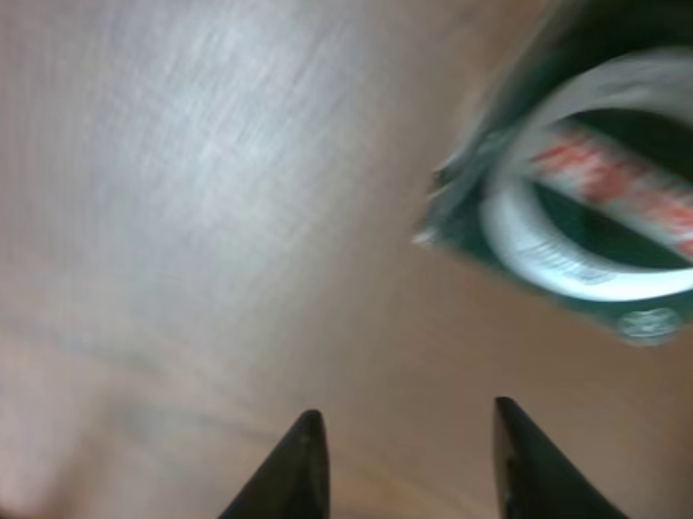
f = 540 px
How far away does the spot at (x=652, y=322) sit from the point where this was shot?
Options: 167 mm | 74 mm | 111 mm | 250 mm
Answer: 111 mm
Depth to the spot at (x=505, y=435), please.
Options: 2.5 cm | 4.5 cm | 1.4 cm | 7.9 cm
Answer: 7.9 cm
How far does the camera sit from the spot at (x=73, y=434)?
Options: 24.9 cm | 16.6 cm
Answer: 24.9 cm
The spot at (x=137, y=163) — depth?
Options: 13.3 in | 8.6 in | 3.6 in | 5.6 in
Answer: 5.6 in
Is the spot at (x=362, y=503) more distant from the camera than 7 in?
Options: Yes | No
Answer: Yes
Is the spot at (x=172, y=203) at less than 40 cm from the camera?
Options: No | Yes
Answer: Yes
